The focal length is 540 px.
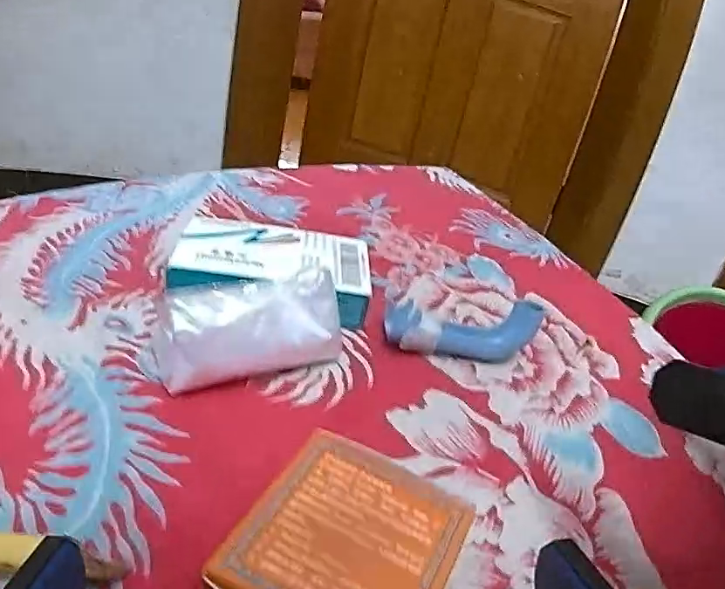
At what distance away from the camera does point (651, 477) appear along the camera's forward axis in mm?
203

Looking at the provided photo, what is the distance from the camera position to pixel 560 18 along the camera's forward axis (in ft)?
4.02

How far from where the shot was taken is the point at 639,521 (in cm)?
18.0

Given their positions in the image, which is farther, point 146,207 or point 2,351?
point 146,207

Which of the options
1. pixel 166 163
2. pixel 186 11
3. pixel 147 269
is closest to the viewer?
pixel 147 269

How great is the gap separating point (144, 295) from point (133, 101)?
3.861 feet

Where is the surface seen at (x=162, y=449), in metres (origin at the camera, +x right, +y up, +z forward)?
(-0.066, -0.050, 0.162)

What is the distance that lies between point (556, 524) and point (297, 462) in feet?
0.36

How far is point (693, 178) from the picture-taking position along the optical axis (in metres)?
1.16

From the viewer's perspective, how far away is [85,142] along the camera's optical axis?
4.112 feet

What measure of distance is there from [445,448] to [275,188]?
22.4 centimetres

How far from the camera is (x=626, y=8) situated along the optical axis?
1.13m

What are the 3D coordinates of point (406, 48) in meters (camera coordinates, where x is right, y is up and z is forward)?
(0.136, 0.714, 1.432)

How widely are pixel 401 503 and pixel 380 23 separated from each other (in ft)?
5.10

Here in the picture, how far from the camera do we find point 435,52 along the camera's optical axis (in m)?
1.41

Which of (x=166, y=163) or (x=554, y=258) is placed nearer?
(x=554, y=258)

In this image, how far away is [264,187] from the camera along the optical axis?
0.35 metres

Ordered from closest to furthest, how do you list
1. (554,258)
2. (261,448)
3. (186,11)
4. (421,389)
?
(261,448) → (421,389) → (554,258) → (186,11)

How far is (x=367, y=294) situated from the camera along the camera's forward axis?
0.759 feet

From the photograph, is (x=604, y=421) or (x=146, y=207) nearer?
(x=604, y=421)

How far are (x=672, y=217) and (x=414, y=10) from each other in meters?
0.88

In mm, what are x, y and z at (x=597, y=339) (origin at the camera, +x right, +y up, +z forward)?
(134, -21, 286)

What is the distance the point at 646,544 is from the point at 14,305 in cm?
28.5
